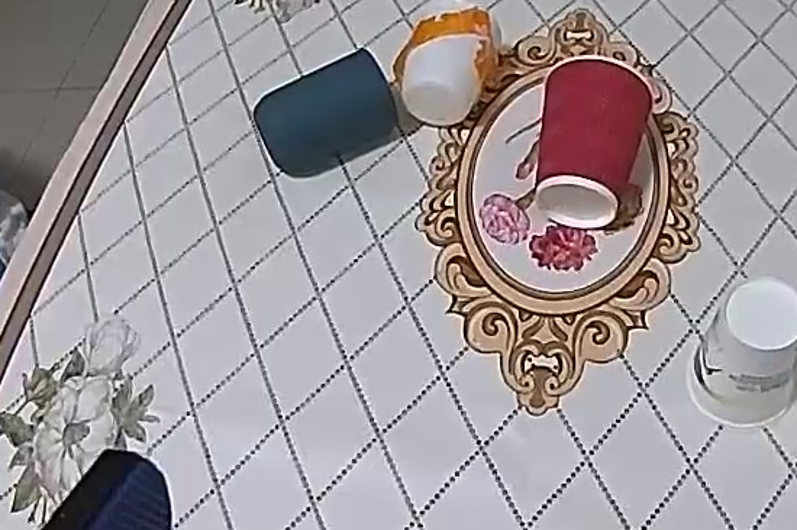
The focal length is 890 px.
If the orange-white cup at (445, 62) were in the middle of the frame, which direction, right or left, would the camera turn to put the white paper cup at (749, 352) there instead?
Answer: right
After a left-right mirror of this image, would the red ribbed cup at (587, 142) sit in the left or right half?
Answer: left
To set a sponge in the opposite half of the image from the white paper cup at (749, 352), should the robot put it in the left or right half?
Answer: left
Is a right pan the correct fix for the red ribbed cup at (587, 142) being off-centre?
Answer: yes
